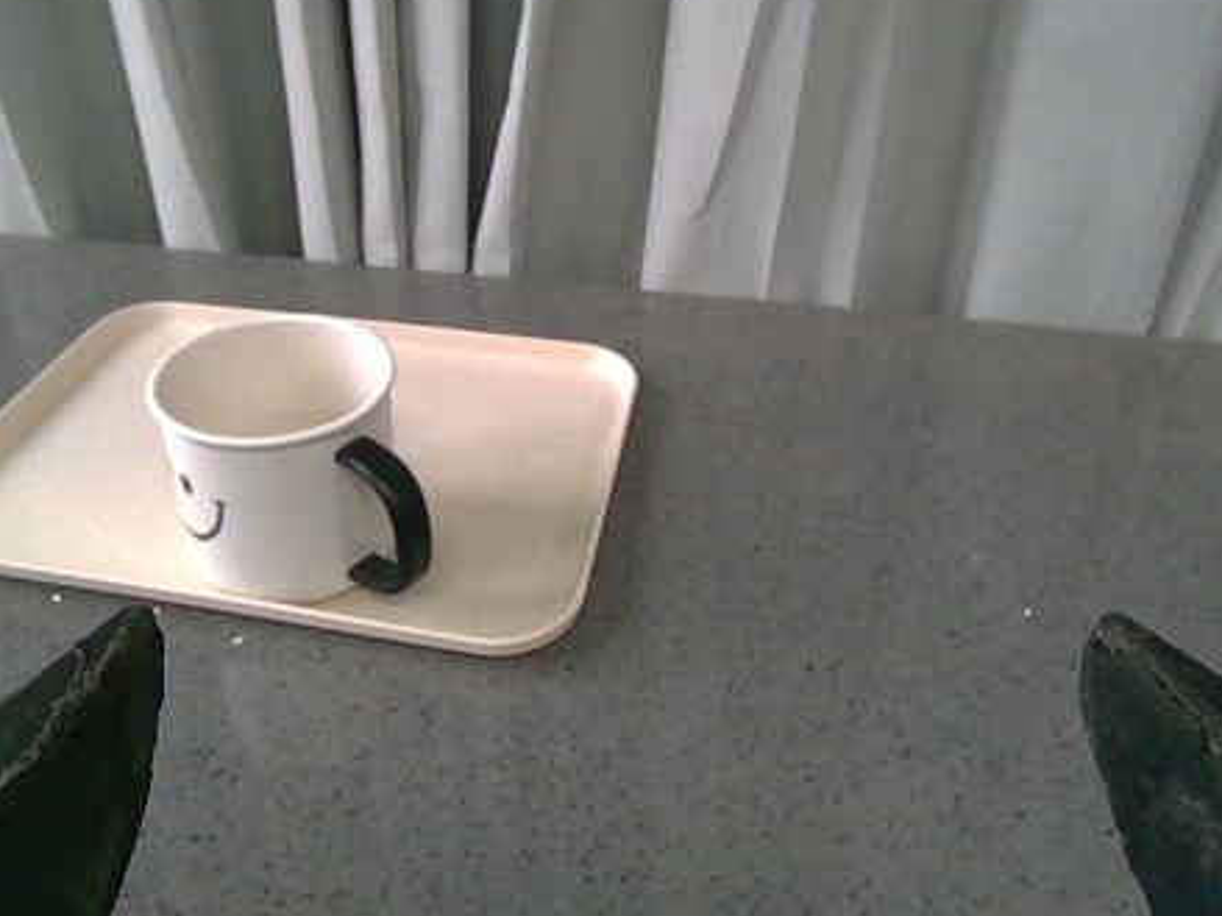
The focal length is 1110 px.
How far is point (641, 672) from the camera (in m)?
0.41
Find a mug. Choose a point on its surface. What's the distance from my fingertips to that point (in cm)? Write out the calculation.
Where the fingertips would meet: pixel (619, 643), depth ≈ 10.0 cm
Mug: pixel (293, 491), depth ≈ 40.3 cm
Forward = object depth - fingertip depth = 40.3 - 10.0 = 30.3 cm
Right of the fingertips ≈ -9.5 cm
Down from the fingertips ≈ 1.3 cm
Distance = √(forward² + right² + down²) = √(30.3² + (-9.5)² + 1.3²) = 31.8 cm
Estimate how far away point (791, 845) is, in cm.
35.1
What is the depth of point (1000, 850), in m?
0.35
